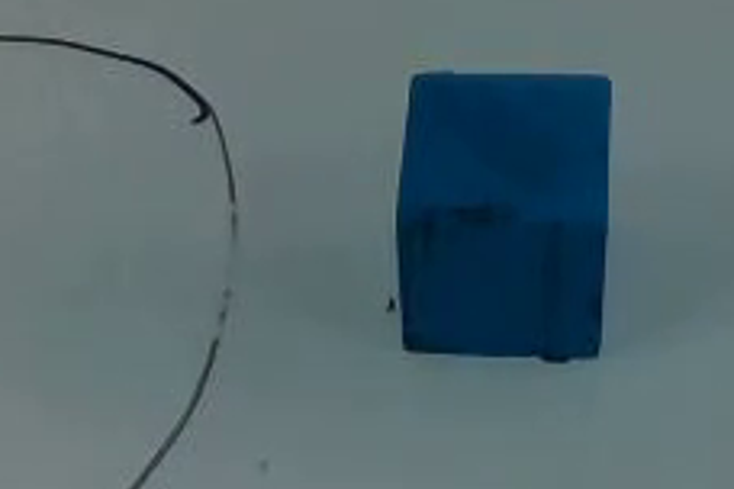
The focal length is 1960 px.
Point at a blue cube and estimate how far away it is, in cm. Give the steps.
Position in the image: (500, 213)
Opposite edges: (499, 354), (505, 74)
Span in pixels = sqrt((505 - 499)^2 + (354 - 74)^2) = 280 px
Real span: about 6.7 cm
Distance from the camera = focal length * real span / span in pixels = 1960 * 6.7 / 280 = 46.9 cm
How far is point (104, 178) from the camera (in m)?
0.52
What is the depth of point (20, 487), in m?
0.46
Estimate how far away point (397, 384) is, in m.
0.47
